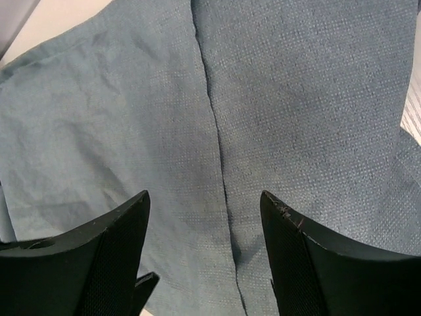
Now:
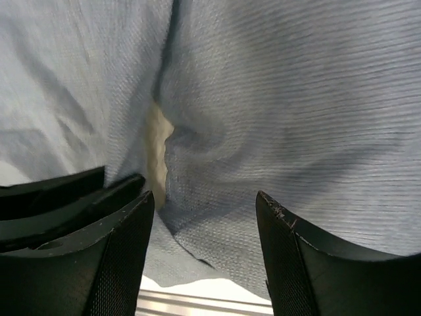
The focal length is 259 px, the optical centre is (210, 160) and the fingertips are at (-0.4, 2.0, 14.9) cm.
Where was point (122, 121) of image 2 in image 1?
[157, 187]
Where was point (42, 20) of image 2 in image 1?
[97, 122]
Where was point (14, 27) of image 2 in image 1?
[76, 129]
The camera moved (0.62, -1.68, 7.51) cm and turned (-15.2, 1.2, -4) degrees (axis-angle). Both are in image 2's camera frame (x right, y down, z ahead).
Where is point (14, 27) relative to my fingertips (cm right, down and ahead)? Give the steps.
In image 1: (76, 129)
Lens distortion: small
Corrected for the turn = (76, 129) rotated by (15.2, -1.2, 4) degrees = (64, 44)
Disparity in x = 64 - 14 = 50 px
Pixels from centre = 64 - 210 = -146 px
Depth = (focal length * move right - pixels from centre * move ahead) / disparity = (259 * 0.62 - (-146) * 7.51) / 50 = (160.58 - (-1096.46)) / 50 = 1257.04 / 50 = 25.1 cm
Right of the camera ~ -19.2 cm
Down from the camera ~ -12.9 cm
From the fingertips = (right, down, depth) - fingertips = (-19.2, -12.9, 25.1) - (-0.4, 2.0, 14.9) = (-18.8, -14.9, 10.2) cm
If I closed now, would that point be between the fingertips? no
